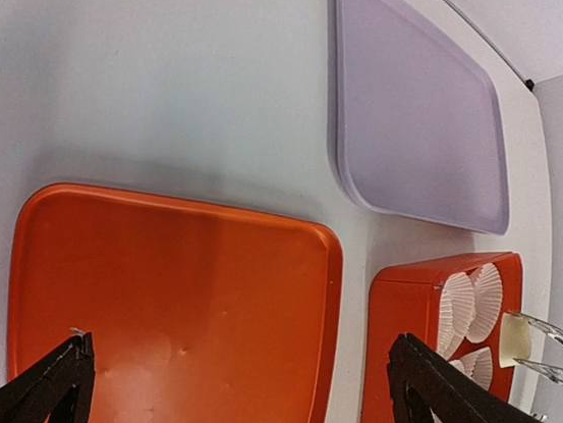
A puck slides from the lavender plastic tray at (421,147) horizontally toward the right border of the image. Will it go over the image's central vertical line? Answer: no
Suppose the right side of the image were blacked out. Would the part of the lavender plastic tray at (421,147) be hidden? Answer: yes
